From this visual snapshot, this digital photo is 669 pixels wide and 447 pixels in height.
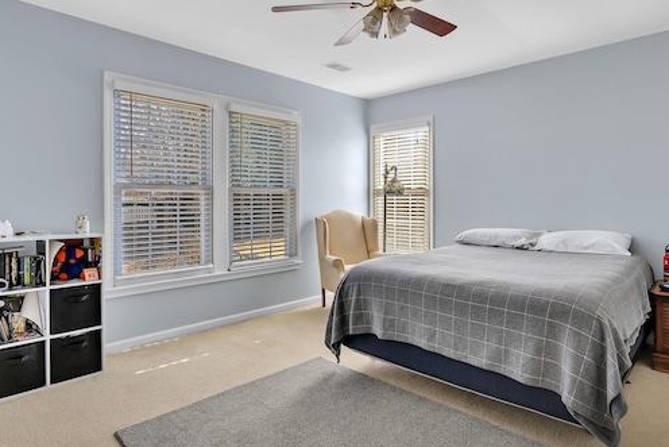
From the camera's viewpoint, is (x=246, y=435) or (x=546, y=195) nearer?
(x=246, y=435)

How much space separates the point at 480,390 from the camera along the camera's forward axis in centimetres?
248

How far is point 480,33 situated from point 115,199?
3325 millimetres

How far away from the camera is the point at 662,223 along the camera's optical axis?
350 centimetres

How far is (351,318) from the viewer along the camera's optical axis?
120 inches

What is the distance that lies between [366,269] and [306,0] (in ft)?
6.34

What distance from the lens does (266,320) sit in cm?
446

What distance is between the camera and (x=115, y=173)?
3.57 meters

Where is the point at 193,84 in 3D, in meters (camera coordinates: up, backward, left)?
(1.30, -3.98, 1.30)

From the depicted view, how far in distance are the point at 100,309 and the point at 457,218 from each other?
3616 millimetres

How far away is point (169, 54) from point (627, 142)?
4140 mm

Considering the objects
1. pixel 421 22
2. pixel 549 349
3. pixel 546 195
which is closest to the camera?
pixel 549 349

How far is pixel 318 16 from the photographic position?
10.5ft

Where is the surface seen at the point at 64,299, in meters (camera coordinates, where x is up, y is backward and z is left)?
(-0.51, -3.03, 1.84)

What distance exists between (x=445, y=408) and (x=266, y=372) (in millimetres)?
1296

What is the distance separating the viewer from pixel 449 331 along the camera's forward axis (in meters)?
2.53

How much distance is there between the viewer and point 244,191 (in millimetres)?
4430

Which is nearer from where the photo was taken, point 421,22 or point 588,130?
point 421,22

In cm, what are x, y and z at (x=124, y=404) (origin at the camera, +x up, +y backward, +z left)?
(-109, -272, 127)

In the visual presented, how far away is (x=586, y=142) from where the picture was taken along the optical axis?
12.8ft

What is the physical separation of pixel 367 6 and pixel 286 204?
2.70 meters

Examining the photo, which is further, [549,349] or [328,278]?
[328,278]

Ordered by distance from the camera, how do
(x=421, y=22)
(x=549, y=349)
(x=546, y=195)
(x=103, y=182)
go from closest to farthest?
(x=549, y=349)
(x=421, y=22)
(x=103, y=182)
(x=546, y=195)
